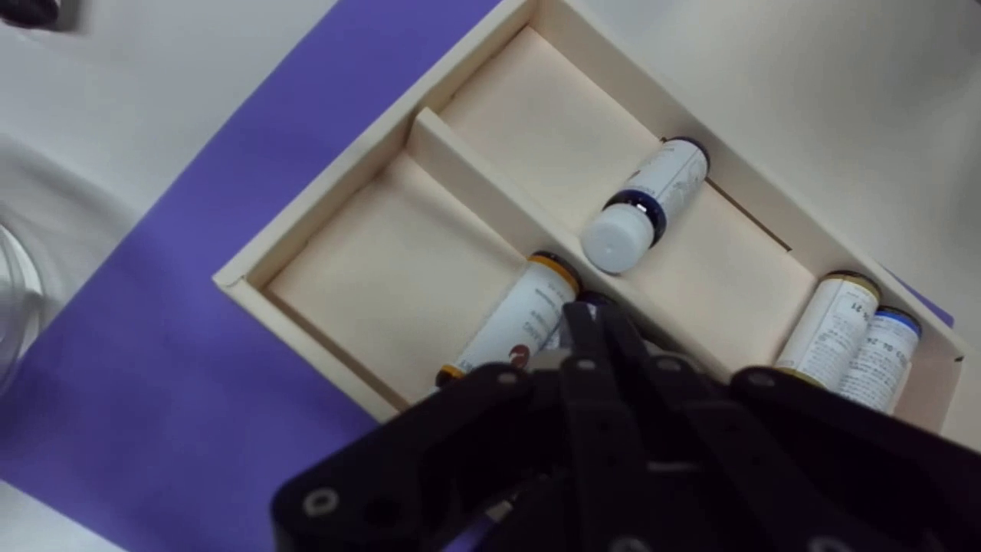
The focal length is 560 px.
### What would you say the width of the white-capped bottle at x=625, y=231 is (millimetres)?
23

